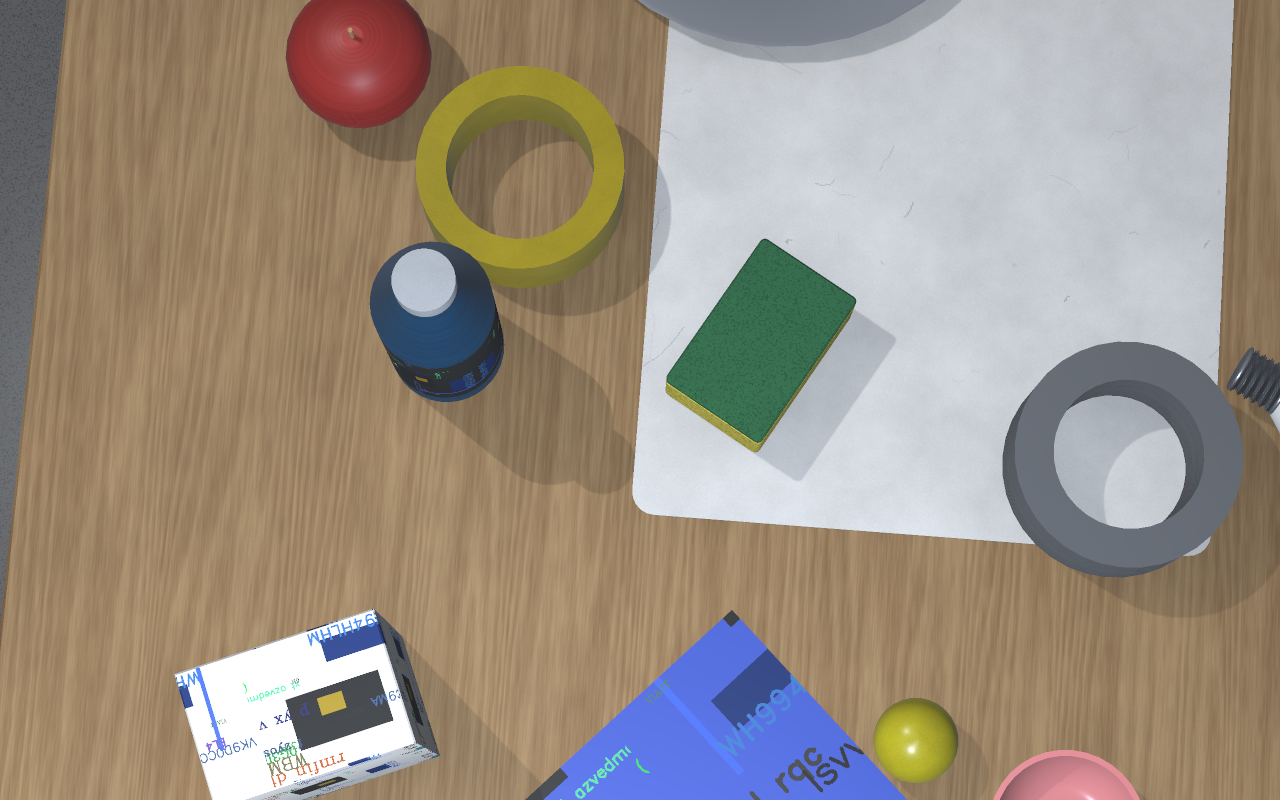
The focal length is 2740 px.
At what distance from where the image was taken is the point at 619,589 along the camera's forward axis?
4.657 feet

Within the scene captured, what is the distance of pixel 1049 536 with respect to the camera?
4.534 ft

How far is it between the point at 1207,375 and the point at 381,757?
0.460 meters

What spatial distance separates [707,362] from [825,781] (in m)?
0.221

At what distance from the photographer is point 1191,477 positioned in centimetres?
141.0

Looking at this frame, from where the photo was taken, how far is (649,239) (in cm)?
145.1

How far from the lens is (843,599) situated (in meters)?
1.419

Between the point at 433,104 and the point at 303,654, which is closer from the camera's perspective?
the point at 303,654

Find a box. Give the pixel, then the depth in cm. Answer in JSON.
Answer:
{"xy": [308, 712], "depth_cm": 125.1}

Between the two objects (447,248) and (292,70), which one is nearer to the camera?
(447,248)

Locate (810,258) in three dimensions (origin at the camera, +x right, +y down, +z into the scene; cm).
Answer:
(9.0, -7.5, 144.8)

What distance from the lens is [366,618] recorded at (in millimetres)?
1258

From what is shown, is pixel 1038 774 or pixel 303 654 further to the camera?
pixel 1038 774

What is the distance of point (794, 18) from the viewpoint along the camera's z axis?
145.5 centimetres

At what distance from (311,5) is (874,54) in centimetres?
30.0

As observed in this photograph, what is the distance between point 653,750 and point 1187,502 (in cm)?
29.7

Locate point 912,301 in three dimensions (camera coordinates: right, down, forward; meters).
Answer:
(0.143, -0.052, 1.445)

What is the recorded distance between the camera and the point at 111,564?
55.96 inches
